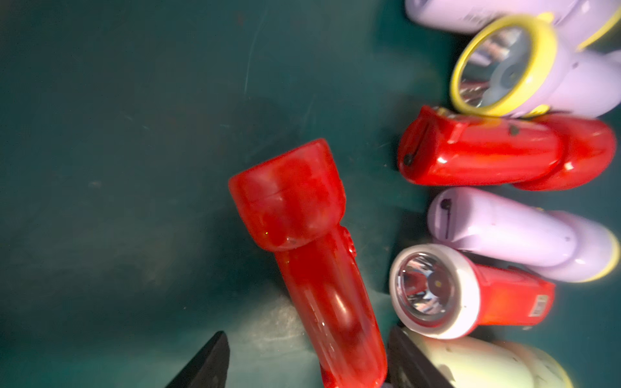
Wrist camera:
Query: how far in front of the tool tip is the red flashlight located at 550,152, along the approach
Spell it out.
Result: Six centimetres.
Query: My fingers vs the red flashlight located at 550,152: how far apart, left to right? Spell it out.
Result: Fourteen centimetres to the right.
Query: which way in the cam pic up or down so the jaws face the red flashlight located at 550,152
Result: Up.
